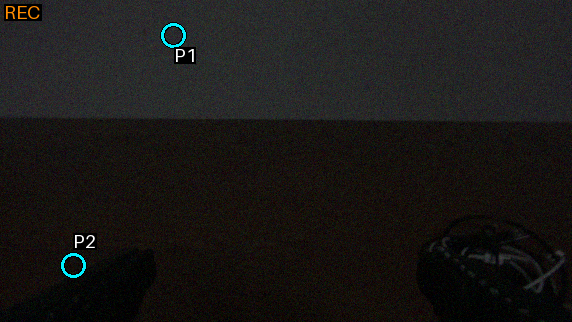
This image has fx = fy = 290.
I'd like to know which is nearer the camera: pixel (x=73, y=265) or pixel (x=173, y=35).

pixel (x=73, y=265)

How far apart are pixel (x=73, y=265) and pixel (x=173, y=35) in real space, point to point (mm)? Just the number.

416

